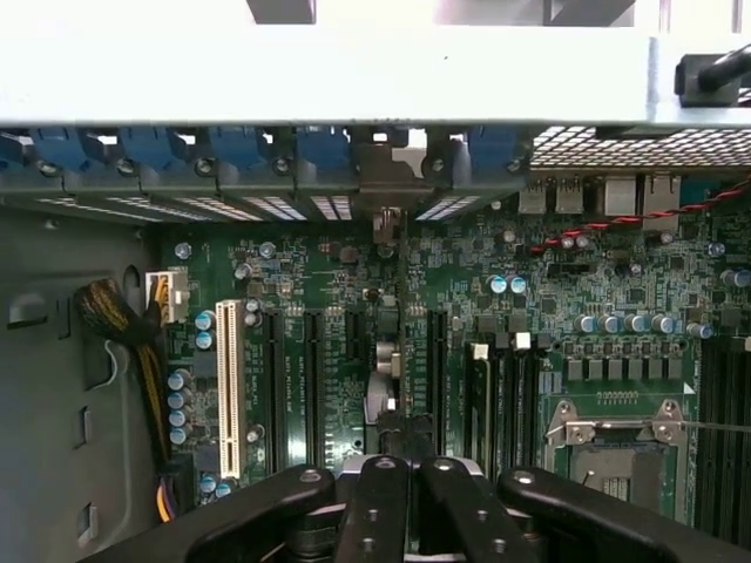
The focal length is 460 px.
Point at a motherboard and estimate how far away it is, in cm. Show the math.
Pixel: (554, 358)
Opposite edges: (168, 336), (701, 359)
Size in pixels = sqrt((701 - 168)^2 + (359 - 336)^2) = 533 px
Physical size ≈ 27.4 cm
Depth = focal length * physical size / size in pixels = 460 * 27.4 / 533 = 23.6 cm
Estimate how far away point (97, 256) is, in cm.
18.3
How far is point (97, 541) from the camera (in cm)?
18.4
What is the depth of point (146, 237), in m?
0.223
